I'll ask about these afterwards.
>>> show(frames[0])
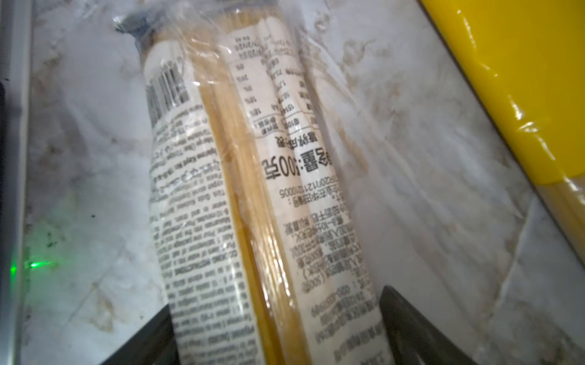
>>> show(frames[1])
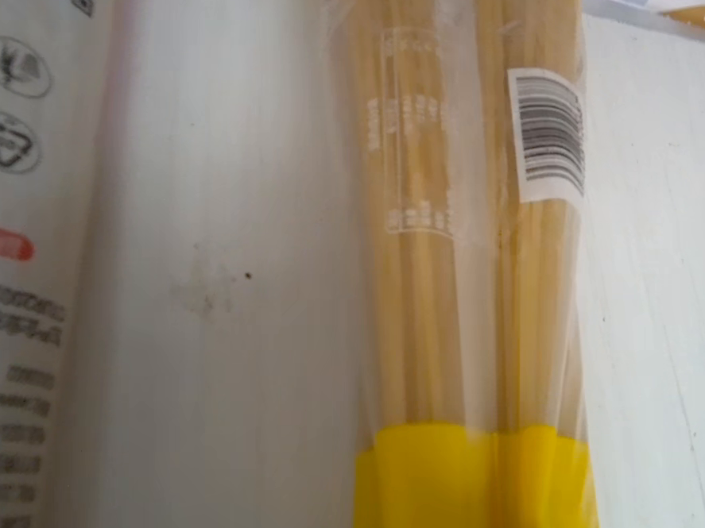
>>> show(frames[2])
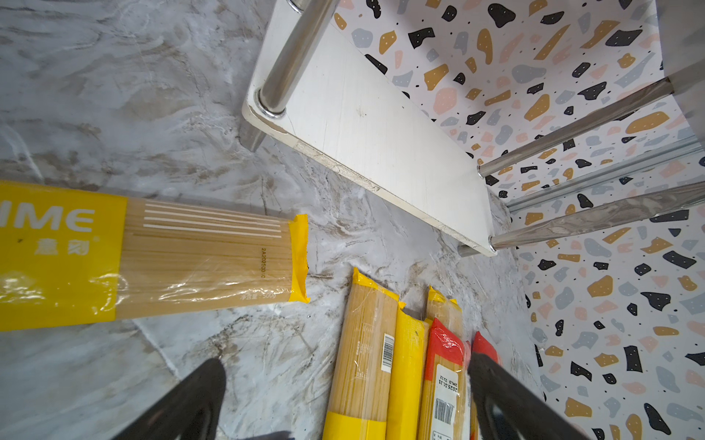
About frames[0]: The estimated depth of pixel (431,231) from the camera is 10.4 cm.
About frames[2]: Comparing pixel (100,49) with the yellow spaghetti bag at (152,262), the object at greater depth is pixel (100,49).
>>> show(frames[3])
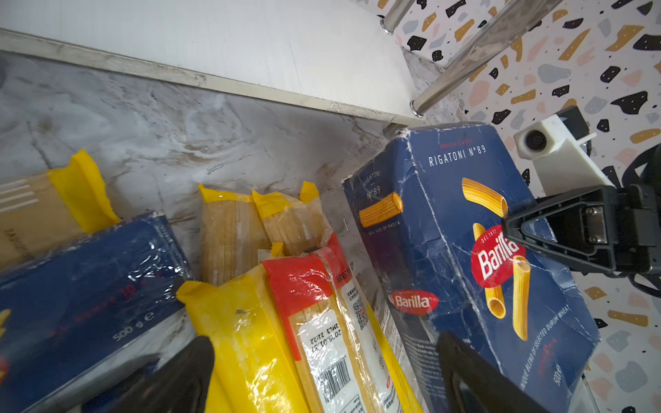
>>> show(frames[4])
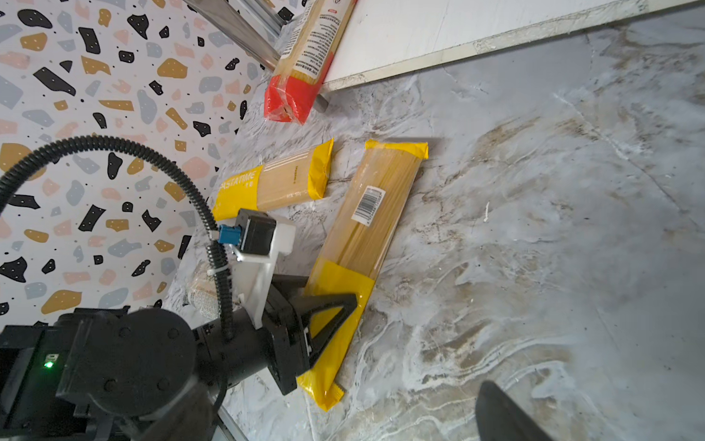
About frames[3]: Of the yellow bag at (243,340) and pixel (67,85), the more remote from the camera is pixel (67,85).
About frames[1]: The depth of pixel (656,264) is 16.5 cm.
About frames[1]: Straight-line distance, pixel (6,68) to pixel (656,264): 17.5 cm.
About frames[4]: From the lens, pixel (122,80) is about 63.4 cm away.
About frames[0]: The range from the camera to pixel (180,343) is 6.8 cm.
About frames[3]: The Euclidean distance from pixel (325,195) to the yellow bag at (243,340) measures 18.9 cm.
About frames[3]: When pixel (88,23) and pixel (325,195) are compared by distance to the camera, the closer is pixel (88,23).
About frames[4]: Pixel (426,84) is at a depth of 40.0 cm.
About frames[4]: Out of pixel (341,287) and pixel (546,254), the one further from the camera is pixel (341,287).
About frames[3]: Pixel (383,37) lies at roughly 39.3 cm from the camera.
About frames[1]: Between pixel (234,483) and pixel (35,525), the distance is 3.3 cm.
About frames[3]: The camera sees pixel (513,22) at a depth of 26.3 cm.
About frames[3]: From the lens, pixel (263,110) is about 30.5 cm away.
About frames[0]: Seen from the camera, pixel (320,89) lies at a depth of 11.7 cm.
